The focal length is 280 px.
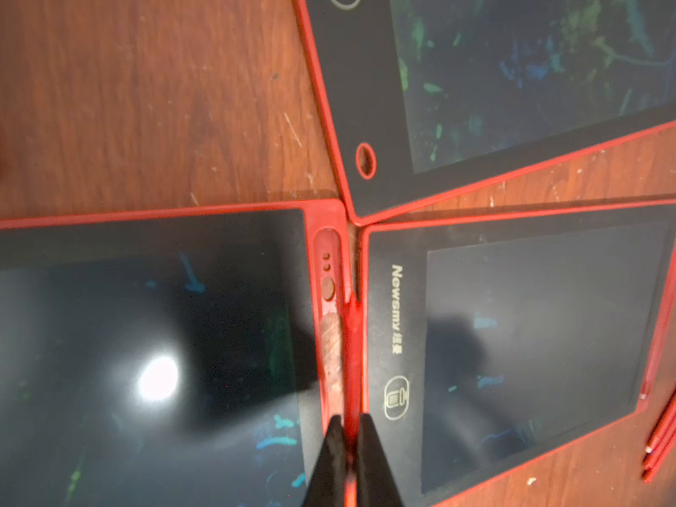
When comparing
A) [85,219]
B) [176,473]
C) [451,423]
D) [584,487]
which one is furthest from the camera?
[584,487]

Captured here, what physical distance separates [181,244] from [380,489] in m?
0.081

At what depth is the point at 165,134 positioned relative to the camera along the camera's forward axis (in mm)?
83

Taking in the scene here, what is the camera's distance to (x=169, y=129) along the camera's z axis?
83 millimetres

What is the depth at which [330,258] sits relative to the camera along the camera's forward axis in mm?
102

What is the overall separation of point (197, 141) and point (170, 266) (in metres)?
0.035

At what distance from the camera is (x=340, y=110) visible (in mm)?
93

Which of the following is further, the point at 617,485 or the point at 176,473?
the point at 617,485

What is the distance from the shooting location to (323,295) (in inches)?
4.09

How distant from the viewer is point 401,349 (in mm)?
118

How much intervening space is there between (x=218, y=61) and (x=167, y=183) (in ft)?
0.116

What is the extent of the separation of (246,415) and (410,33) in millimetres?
137

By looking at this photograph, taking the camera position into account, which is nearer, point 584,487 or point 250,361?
point 250,361

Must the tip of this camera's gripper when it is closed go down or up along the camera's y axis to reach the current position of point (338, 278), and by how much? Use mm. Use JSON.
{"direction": "up", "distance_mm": 44}

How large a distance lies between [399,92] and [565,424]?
8.02 inches

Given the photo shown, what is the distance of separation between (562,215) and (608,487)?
0.723ft

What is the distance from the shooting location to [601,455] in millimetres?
188

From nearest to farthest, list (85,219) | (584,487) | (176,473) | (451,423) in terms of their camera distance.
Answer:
1. (85,219)
2. (176,473)
3. (451,423)
4. (584,487)

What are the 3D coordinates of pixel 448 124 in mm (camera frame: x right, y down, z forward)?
(42, -45, 105)

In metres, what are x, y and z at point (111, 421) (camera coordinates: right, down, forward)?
(-0.071, 0.050, 0.093)

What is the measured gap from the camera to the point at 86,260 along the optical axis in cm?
8.3

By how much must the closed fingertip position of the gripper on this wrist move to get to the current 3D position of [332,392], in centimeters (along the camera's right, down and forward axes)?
(-0.7, -0.1, 1.9)

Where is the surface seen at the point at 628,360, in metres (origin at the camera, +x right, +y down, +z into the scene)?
(0.188, 0.065, 0.172)

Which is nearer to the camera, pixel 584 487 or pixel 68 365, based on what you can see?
pixel 68 365

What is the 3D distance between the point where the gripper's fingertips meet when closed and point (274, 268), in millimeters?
55

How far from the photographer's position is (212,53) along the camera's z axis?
0.271 feet

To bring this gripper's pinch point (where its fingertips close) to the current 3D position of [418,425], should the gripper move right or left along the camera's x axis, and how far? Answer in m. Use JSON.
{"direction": "right", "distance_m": 0.033}
